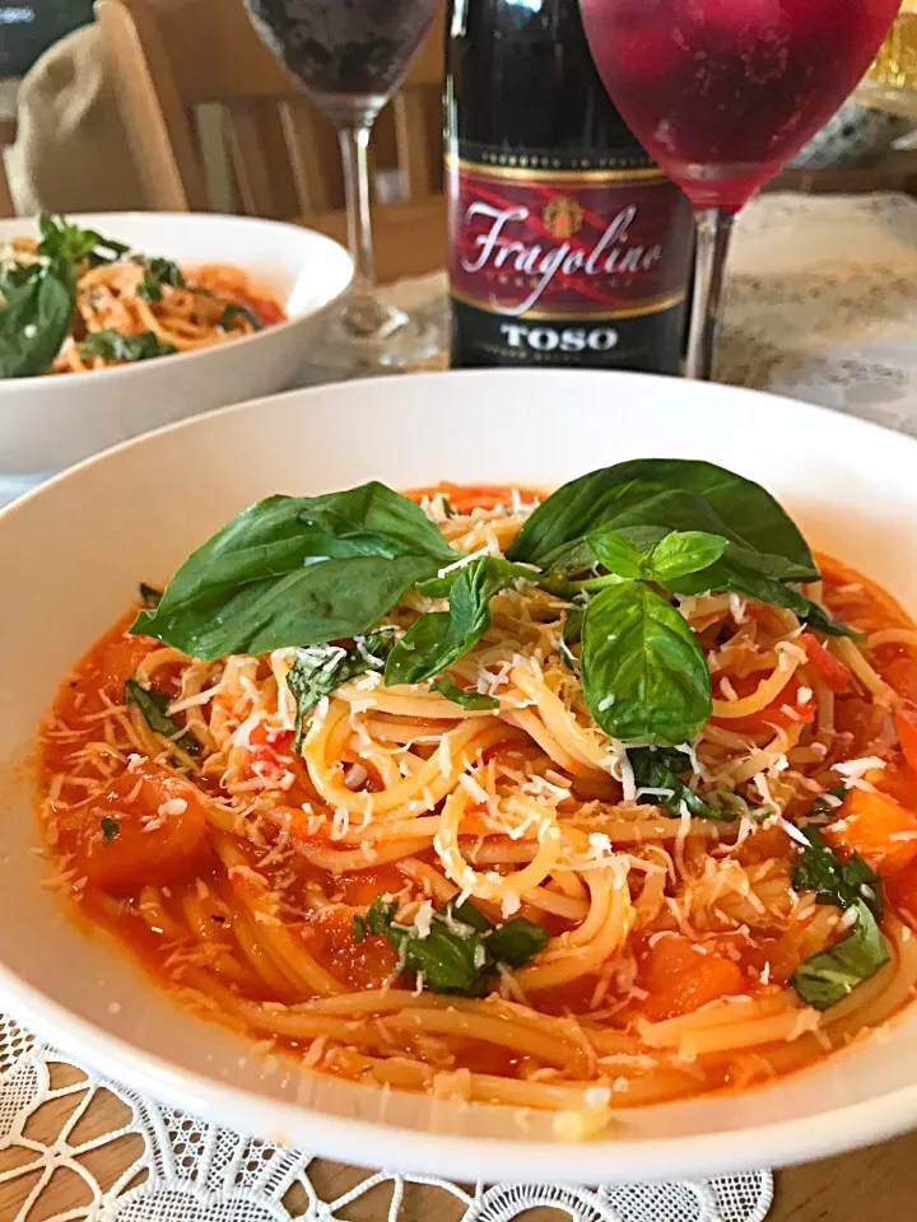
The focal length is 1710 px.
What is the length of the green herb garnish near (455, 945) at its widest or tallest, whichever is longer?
Roughly 41 millimeters
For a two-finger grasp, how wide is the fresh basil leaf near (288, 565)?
Roughly 38 millimeters
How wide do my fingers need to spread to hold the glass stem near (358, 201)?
Roughly 9 millimeters
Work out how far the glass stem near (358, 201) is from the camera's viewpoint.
Roughly 698 millimeters
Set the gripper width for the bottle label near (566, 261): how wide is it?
Roughly 79 millimeters
